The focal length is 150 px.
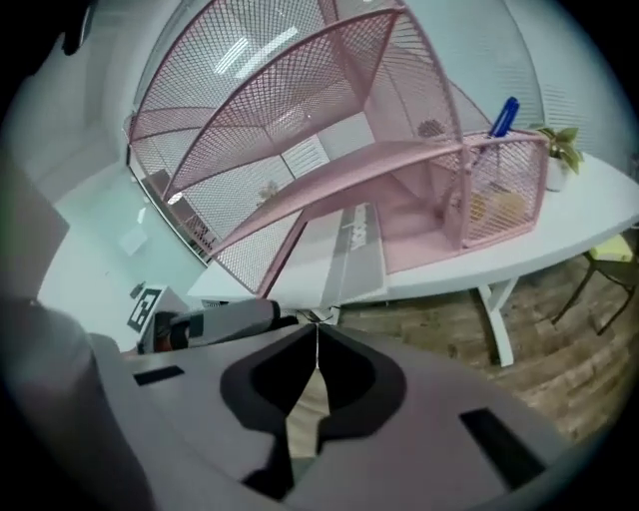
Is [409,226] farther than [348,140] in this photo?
No

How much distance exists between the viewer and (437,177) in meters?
0.102

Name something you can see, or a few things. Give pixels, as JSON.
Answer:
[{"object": "blue pen", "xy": [503, 116]}, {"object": "small potted plant", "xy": [556, 150]}, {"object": "flat grey notebook", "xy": [349, 254]}]

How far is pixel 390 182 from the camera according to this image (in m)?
0.258

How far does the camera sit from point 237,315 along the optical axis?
108 mm

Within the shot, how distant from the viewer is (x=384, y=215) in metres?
0.185

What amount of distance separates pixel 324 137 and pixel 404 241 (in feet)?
2.028

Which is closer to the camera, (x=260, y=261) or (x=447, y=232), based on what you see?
(x=447, y=232)

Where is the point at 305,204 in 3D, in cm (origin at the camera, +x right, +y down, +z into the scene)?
(-1.0, -3.1, 9.2)

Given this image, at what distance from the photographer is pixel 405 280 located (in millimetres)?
108

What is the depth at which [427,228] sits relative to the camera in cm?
13.1

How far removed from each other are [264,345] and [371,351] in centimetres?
5.5

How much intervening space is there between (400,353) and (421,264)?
0.247 feet

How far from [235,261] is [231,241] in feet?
0.175

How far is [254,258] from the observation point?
0.653ft

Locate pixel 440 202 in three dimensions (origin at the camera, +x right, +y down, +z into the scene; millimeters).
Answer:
(107, -45, 110)

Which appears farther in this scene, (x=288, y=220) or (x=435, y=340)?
(x=435, y=340)

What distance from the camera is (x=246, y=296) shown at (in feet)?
0.675
